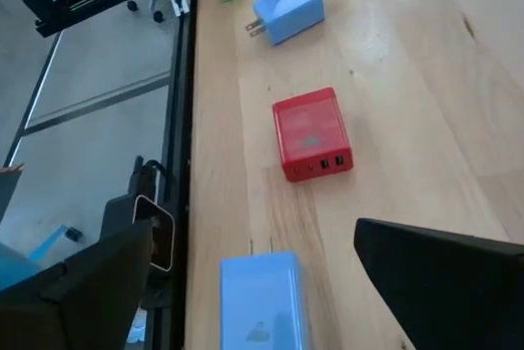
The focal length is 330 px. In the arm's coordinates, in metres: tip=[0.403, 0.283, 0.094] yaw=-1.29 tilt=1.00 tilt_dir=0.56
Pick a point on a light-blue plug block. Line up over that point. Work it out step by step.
Light-blue plug block: at (258, 302)
Where the gripper would land: (317, 302)
Gap right in the picture: about -0.027 m
Gap up in the picture: about -0.003 m
Picture right, in the arm's axes = (cos(yaw), sin(yaw)) = (cos(-1.29), sin(-1.29)) = (0.277, -0.961)
Picture up, in the arm's axes = (-sin(yaw), cos(yaw)) = (0.961, 0.277)
Move = gap right * picture right + gap up * picture up = -0.027 * (0.277, -0.961) + (-0.003) * (0.961, 0.277) = (-0.010, 0.025) m
Goal = tip + move = (0.403, 0.283) + (-0.010, 0.025) = (0.393, 0.308) m
Length of the move = sqrt((-0.010)^2 + 0.025^2) = 0.027 m
Already lined up (within 0.02 m)? 0.027 >= 0.02, so no
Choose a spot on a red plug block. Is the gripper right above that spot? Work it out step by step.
Red plug block: at (311, 132)
Where the gripper would land: (317, 302)
Gap right in the picture: about 0.016 m
Gap up in the picture: about 0.103 m
Picture right, in the arm's axes = (cos(yaw), sin(yaw)) = (cos(-1.29), sin(-1.29)) = (0.277, -0.961)
Picture up, in the arm's axes = (-sin(yaw), cos(yaw)) = (0.961, 0.277)
Move = gap right * picture right + gap up * picture up = 0.016 * (0.277, -0.961) + 0.103 * (0.961, 0.277) = (0.103, 0.013) m
Goal = tip + move = (0.403, 0.283) + (0.103, 0.013) = (0.506, 0.296) m
Length of the move = sqrt(0.103^2 + 0.013^2) = 0.104 m
Lined up (within 0.02 m)? 0.104 >= 0.02, so no
